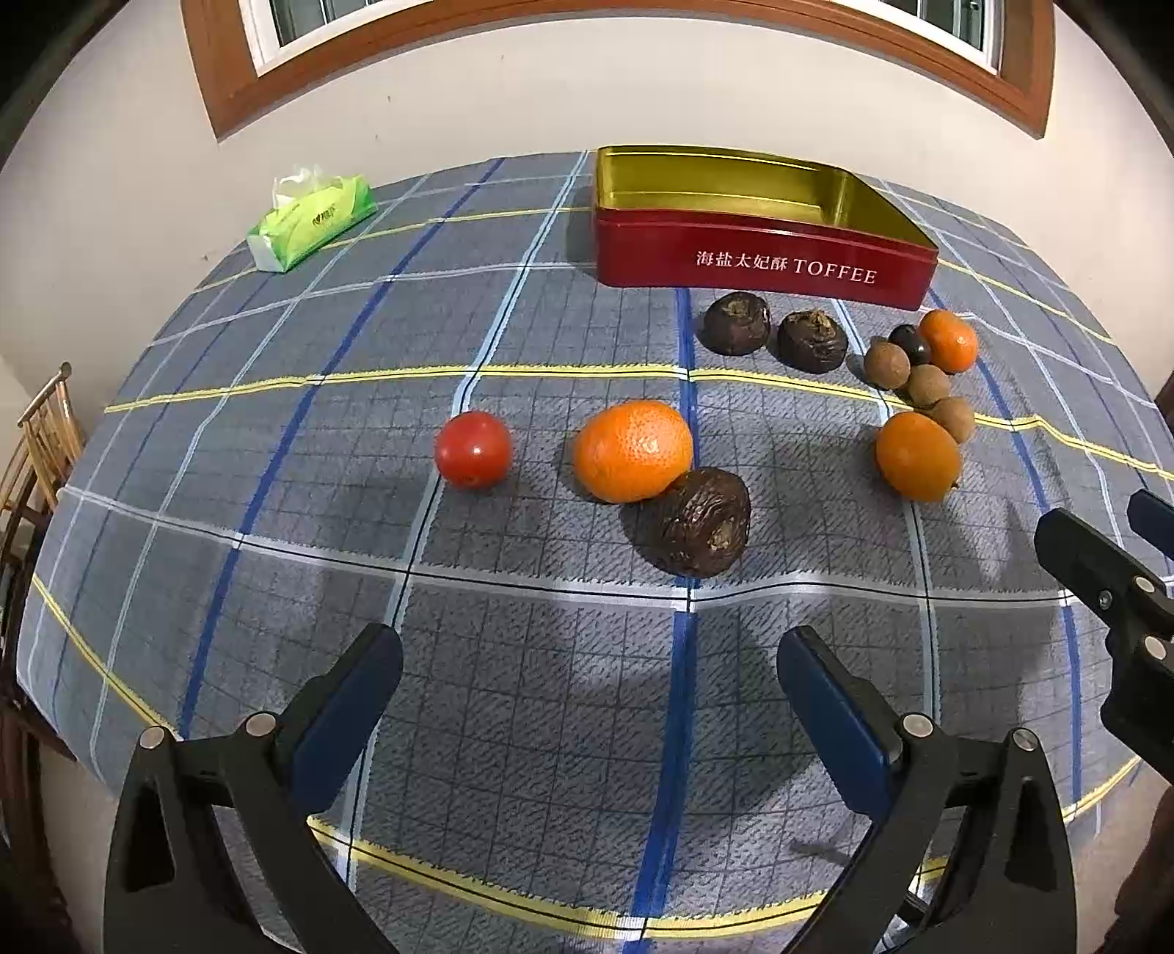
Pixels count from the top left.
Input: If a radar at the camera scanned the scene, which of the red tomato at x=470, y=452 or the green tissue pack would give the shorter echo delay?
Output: the red tomato
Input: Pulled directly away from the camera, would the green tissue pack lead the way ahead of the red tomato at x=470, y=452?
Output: yes
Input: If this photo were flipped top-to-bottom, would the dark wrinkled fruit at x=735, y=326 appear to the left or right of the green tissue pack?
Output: right
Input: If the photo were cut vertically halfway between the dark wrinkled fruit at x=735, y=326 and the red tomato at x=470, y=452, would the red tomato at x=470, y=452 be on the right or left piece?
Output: left
